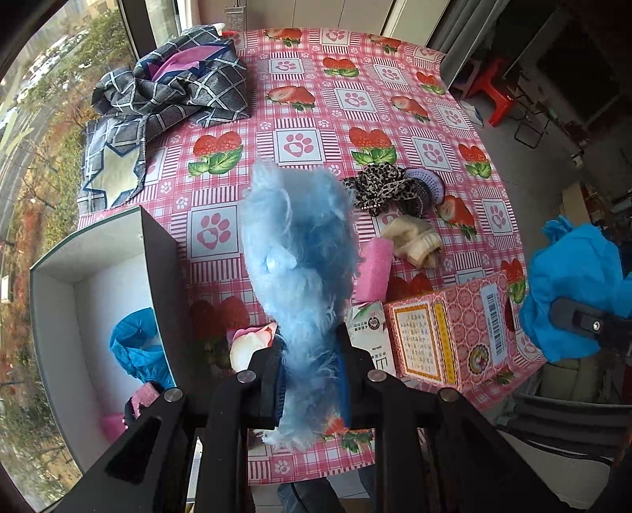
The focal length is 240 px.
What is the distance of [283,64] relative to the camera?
37.9cm

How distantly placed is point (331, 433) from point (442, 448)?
0.256 m

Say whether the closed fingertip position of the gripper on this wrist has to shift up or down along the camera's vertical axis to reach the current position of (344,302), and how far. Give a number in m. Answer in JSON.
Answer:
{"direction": "up", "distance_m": 0.020}

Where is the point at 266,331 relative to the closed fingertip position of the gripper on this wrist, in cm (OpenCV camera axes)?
(-3.9, 2.0, 7.8)

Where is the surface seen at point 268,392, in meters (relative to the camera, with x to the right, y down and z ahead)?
(-0.014, 0.042, 0.074)

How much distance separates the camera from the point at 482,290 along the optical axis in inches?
5.80

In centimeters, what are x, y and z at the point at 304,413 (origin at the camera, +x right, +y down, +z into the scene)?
(-0.3, 6.5, 9.7)

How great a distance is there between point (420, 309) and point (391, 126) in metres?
0.350

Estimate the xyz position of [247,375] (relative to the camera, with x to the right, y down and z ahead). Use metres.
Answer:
(-0.022, 0.038, 0.078)

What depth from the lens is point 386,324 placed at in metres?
0.225

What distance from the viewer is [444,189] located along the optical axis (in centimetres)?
29.1

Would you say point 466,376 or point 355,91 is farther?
point 355,91

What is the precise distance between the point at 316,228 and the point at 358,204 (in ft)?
0.752

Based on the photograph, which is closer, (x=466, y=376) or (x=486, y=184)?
(x=466, y=376)

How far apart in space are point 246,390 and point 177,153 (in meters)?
0.366

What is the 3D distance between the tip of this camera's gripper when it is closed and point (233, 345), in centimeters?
10.3

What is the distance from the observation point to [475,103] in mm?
1335

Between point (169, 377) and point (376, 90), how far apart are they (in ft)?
1.967

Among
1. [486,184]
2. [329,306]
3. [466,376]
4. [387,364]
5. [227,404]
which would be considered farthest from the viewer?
[486,184]

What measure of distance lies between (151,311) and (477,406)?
1.419 feet

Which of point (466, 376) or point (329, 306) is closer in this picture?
point (329, 306)

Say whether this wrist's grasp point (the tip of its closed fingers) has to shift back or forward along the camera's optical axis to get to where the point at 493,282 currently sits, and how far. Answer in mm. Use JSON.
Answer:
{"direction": "forward", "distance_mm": 20}

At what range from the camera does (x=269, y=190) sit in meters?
0.081

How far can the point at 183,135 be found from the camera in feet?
1.022

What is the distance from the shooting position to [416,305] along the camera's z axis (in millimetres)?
181

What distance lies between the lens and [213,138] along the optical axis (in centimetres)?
31.6

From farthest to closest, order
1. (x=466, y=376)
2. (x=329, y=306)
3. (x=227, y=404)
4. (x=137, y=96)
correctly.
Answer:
(x=137, y=96)
(x=466, y=376)
(x=329, y=306)
(x=227, y=404)
